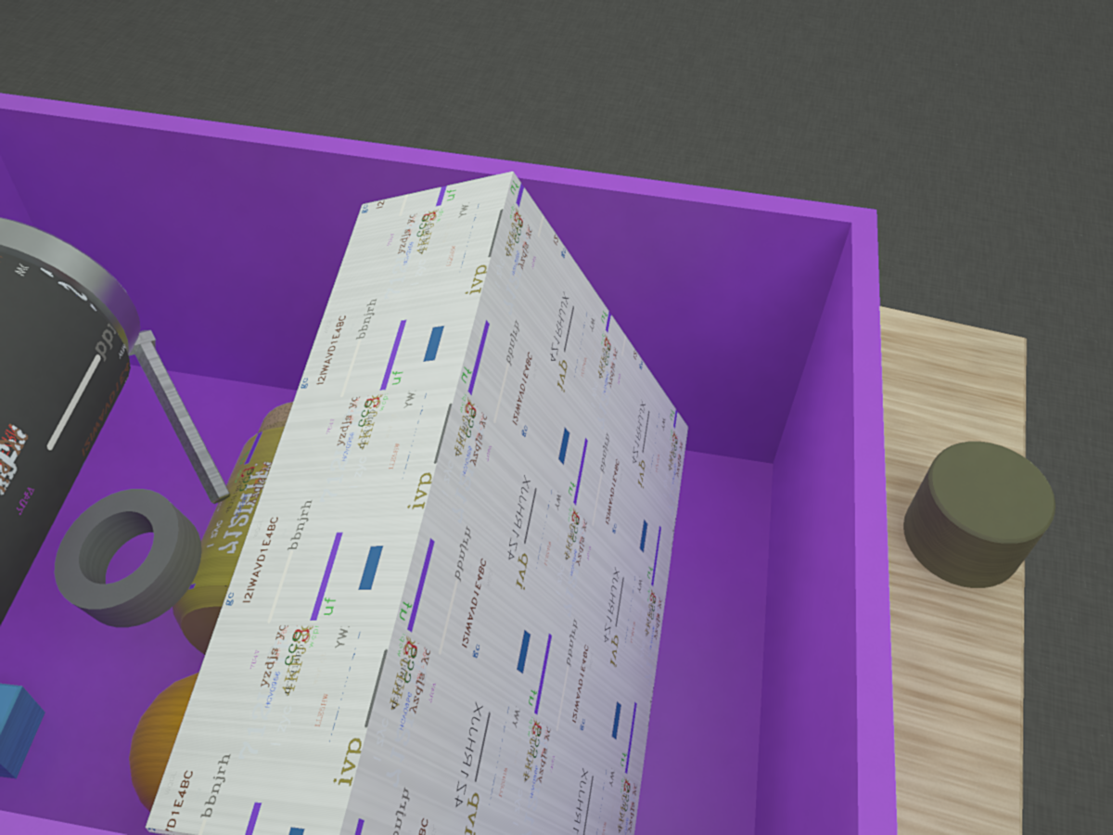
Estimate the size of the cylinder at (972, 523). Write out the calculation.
Actual span ~ 7.1 cm
Edge pixels: (940, 577), (1015, 452)
Span in pixels = sqrt((1015 - 940)**2 + (577 - 452)**2) = 146 px
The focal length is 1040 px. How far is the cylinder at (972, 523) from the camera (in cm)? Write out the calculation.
Distance from the camera = focal length * actual span / span in pixels = 1040 * 7.1 / 146 = 50.6 cm
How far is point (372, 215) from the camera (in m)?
0.36
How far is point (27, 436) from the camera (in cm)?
34.2
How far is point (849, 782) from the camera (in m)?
0.29
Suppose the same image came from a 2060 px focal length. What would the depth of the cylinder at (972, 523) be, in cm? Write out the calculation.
Distance from the camera = focal length * actual span / span in pixels = 2060 * 7.1 / 146 = 100.2 cm
